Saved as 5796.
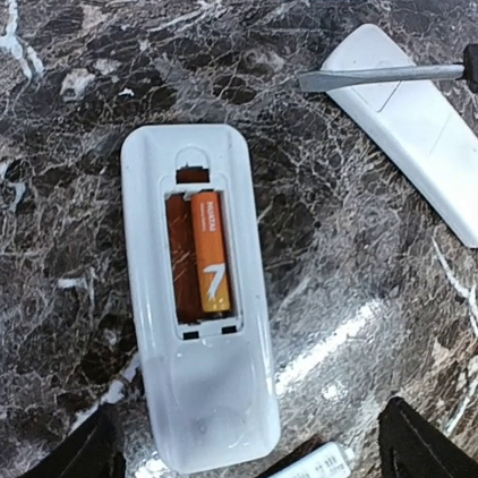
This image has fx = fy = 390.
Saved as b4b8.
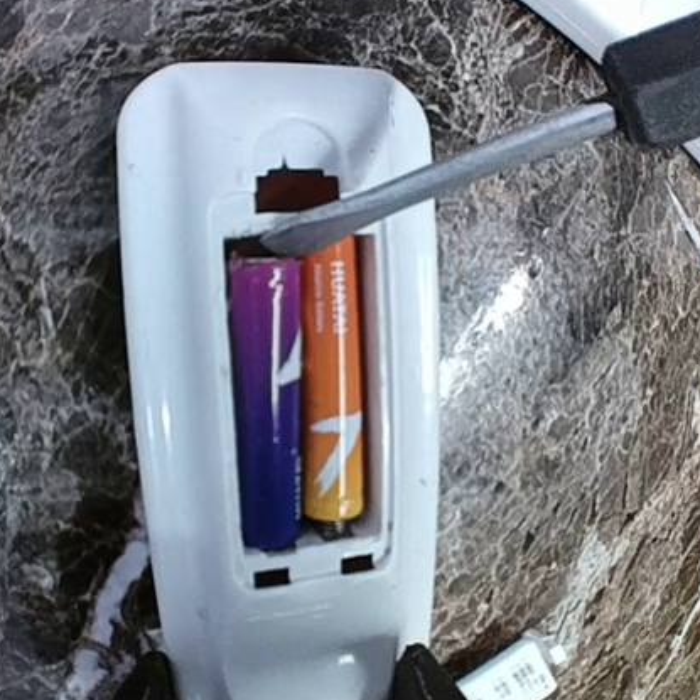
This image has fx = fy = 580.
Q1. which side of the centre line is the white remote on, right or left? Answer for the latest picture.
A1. right

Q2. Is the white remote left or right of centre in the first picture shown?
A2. right

